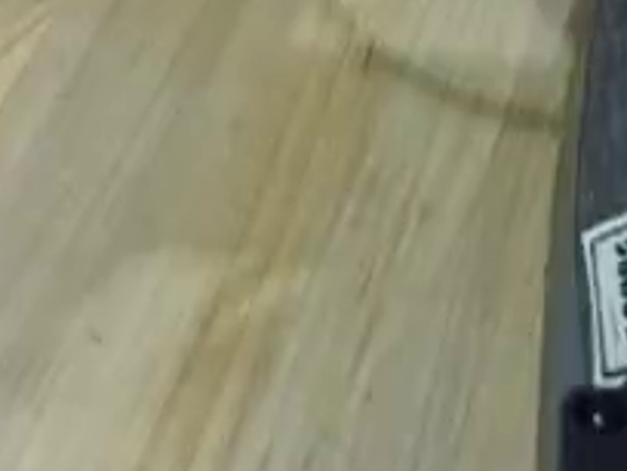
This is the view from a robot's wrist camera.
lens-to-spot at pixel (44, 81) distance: 30.8 cm
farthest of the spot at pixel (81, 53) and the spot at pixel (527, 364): the spot at pixel (81, 53)
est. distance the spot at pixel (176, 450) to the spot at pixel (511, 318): 8.2 cm
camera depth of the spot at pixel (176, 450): 25.8 cm
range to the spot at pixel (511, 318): 26.6 cm
